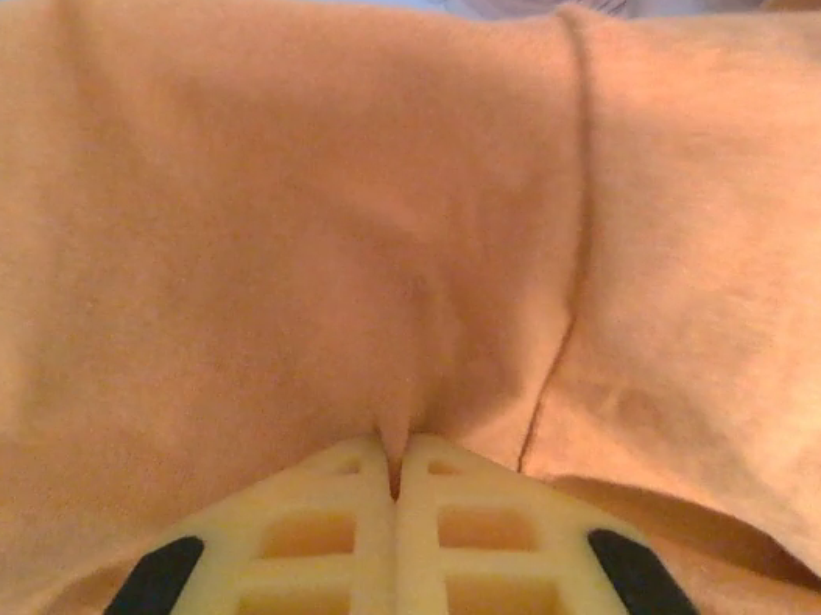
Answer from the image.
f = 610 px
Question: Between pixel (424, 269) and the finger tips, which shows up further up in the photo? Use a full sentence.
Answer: In the photo, pixel (424, 269) appears further up.

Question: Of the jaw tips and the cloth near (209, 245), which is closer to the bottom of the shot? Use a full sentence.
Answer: The jaw tips are closer to the bottom edge than the cloth near (209, 245).

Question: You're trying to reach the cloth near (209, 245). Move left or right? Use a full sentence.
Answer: In the photo, the cloth near (209, 245) is found to the left of the gripper.

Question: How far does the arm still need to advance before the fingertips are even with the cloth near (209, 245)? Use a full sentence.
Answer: Ignoring sideways offset, the cloth near (209, 245) is ahead of the fingertips along the gripper's pointing direction by 14 millimetres.

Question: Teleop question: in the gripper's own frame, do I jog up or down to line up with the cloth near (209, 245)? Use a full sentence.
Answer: In the tool frame, the vertical direction toward the cloth near (209, 245) is up.

